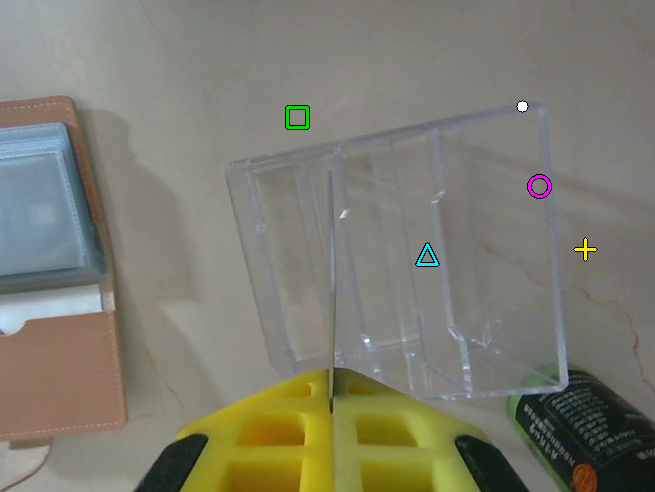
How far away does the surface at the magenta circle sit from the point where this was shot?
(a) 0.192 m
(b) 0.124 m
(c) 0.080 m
(a)
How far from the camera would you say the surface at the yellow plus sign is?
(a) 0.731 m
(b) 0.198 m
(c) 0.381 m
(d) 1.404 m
(b)
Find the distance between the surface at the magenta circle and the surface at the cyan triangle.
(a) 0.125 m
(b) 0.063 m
(b)
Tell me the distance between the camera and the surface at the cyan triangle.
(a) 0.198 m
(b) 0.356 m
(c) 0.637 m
(a)
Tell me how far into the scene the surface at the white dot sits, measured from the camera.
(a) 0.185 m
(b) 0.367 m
(a)
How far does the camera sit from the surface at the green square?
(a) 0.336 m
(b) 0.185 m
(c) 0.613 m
(b)
